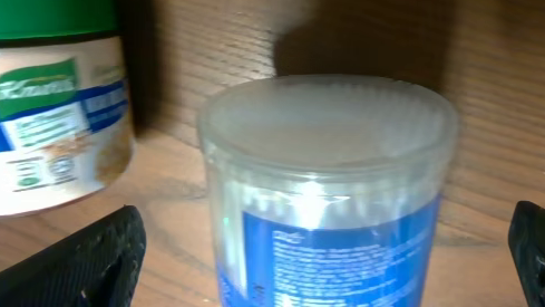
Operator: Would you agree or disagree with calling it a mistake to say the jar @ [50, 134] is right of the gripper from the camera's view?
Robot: Agree.
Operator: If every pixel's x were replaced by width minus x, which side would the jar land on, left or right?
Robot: Right.
